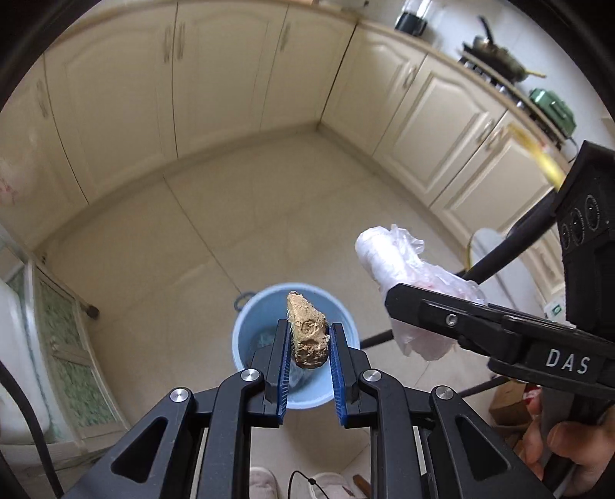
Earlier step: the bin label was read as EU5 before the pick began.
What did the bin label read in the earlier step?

EU5

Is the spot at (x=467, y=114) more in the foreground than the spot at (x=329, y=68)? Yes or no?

Yes

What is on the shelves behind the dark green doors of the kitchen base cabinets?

The base cabinet doors are cream, and they're closed.

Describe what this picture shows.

A gripper holds a rough, golden-brown piece over a light blue bucket on a tiled kitchen floor, with a second gripper holding a crumpled white plastic bag on the right and cream cabinets behind.

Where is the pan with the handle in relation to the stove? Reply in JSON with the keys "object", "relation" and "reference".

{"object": "pan", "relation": "on", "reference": "stove"}

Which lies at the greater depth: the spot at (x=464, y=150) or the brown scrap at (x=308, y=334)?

spot at (x=464, y=150)

